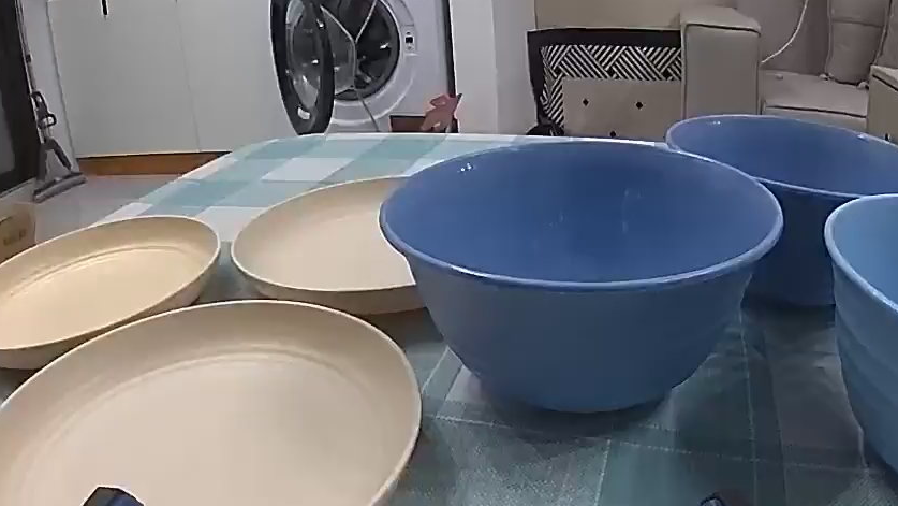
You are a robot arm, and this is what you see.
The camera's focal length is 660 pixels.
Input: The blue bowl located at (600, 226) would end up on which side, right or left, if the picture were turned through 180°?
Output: Left.
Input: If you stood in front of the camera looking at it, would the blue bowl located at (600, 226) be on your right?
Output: No.
